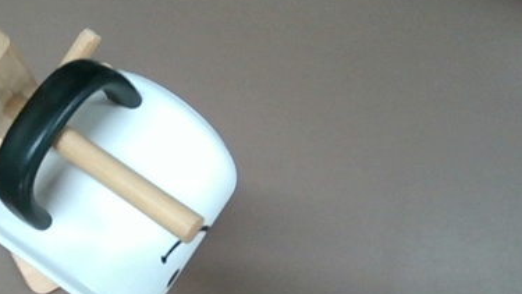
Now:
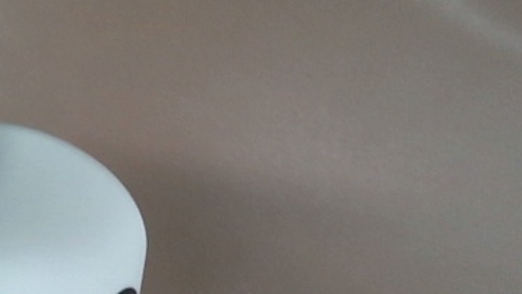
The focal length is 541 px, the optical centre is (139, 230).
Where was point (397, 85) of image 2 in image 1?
out of view
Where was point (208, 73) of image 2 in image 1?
[494, 220]
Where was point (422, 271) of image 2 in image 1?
out of view
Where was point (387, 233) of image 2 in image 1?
out of view
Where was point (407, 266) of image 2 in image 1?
out of view
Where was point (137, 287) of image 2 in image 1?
moved
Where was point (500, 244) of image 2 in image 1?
out of view
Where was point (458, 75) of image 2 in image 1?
out of view
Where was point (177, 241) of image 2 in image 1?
out of view
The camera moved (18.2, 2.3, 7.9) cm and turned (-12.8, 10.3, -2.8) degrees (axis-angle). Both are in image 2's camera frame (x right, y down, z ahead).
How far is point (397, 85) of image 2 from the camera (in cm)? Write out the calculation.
In image 1: out of view, so can't triangulate
Depth ≈ 49.2 cm
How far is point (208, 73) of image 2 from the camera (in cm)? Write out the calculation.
In image 1: (494, 220)
Lens distortion: small
Without the rotation = (494, 220) rotated by (12.8, -10.3, 2.8) degrees = (378, 117)
Shift in x = 378 - 208 = 170 px
Pixels from centre = 378 - 139 = 239 px
Depth = (focal length × move right - pixels from centre × move ahead) / shift = (541 × 18.2 - 239 × 7.9) / 170 = (9846.2 - 1888.1) / 170 = 7958.1 / 170 = 46.8 cm
